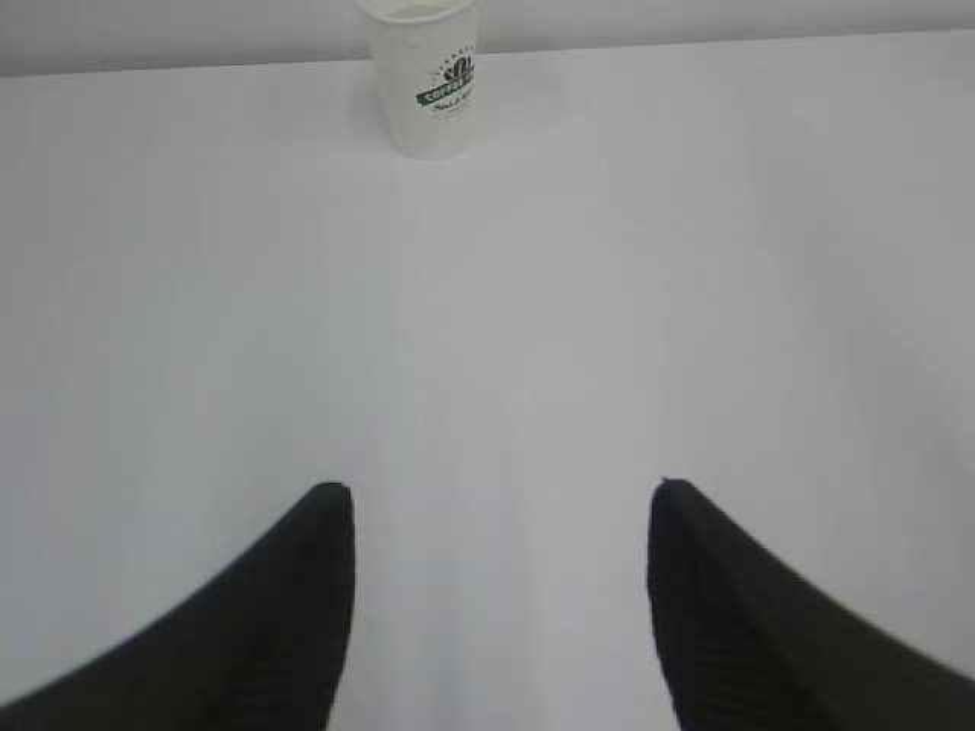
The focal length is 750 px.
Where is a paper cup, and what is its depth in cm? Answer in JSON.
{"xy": [428, 84], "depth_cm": 49.1}
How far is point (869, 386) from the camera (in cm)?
42.0
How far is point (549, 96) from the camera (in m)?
0.603
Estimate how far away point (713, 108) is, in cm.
58.9
